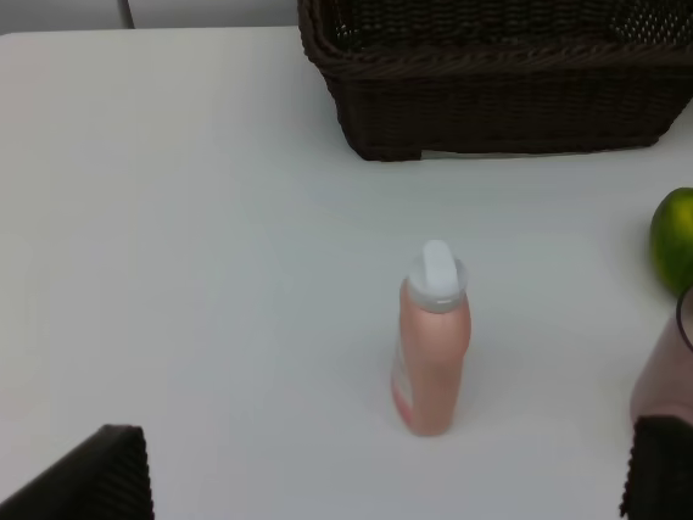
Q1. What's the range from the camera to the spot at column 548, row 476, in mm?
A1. 387

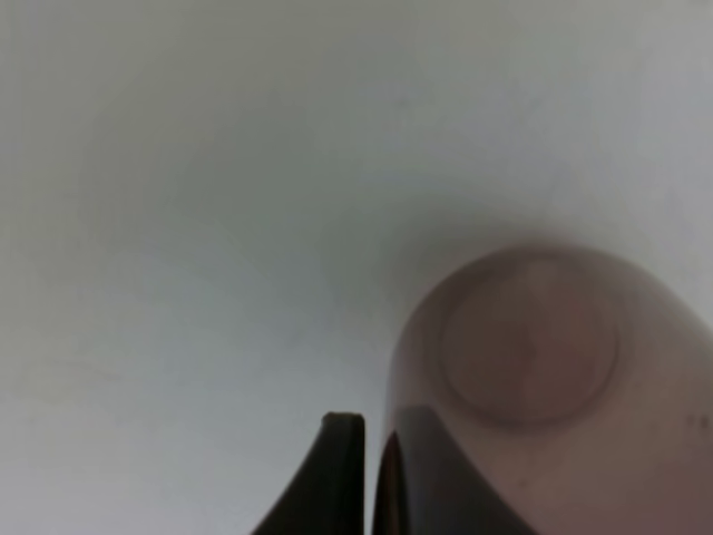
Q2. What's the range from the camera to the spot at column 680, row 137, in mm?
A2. 140

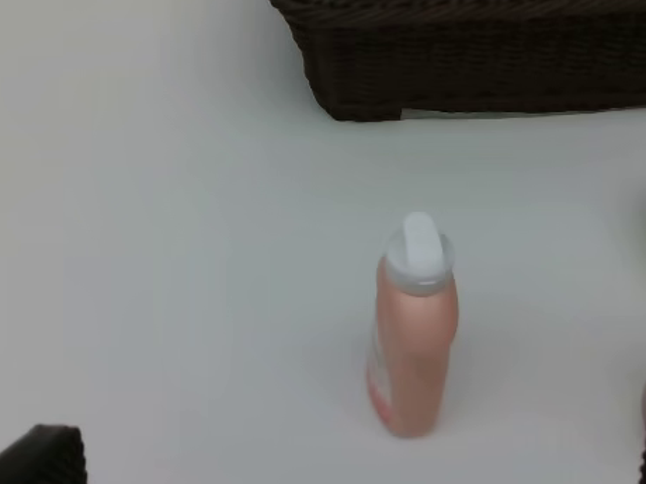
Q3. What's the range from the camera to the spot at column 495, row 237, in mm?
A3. 480

